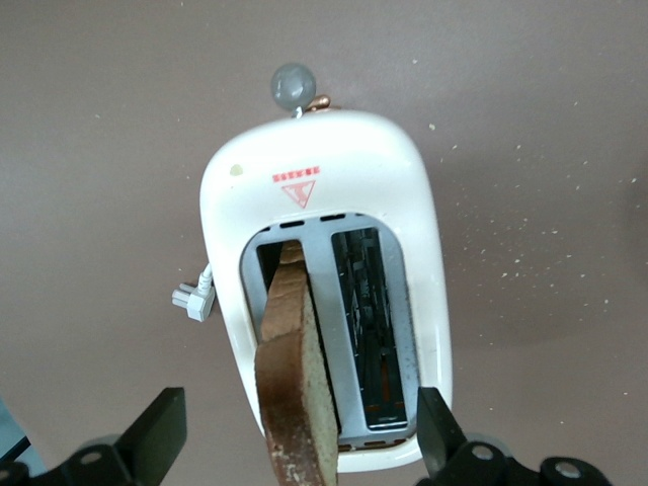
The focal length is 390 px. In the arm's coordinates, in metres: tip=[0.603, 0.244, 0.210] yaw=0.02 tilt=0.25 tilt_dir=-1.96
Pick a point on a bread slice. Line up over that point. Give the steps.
Bread slice: at (296, 402)
Going straight down, the gripper lands at: (302, 395)
Error right in the image ≈ -0.001 m
Error up in the image ≈ 0.002 m
Image right, in the arm's axes = (cos(yaw), sin(yaw)) = (cos(0.02), sin(0.02)) = (1.000, 0.020)
Image up, in the arm's axes = (-sin(yaw), cos(yaw)) = (-0.020, 1.000)
Move = error right × image right + error up × image up = -0.001 × (1.000, 0.020) + 0.002 × (-0.020, 1.000) = (-0.001, 0.002) m
Target = tip + move = (0.603, 0.244) + (-0.001, 0.002) = (0.602, 0.246) m
Length of the move = √((-0.001)² + 0.002²) = 0.002 m
Lined up to begin with (within 0.02 m)? 0.002 < 0.02, so yes
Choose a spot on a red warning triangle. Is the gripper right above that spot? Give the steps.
Red warning triangle: at (300, 191)
Going straight down, the gripper lands at: (302, 395)
Error right in the image ≈ -0.007 m
Error up in the image ≈ 0.075 m
Image right, in the arm's axes = (cos(yaw), sin(yaw)) = (cos(0.02), sin(0.02)) = (1.000, 0.020)
Image up, in the arm's axes = (-sin(yaw), cos(yaw)) = (-0.020, 1.000)
Move = error right × image right + error up × image up = -0.007 × (1.000, 0.020) + 0.075 × (-0.020, 1.000) = (-0.009, 0.075) m
Target = tip + move = (0.603, 0.244) + (-0.009, 0.075) = (0.594, 0.319) m
Length of the move = √((-0.009)² + 0.075²) = 0.076 m
Lined up (within 0.02 m)? 0.076 ≥ 0.02, so no
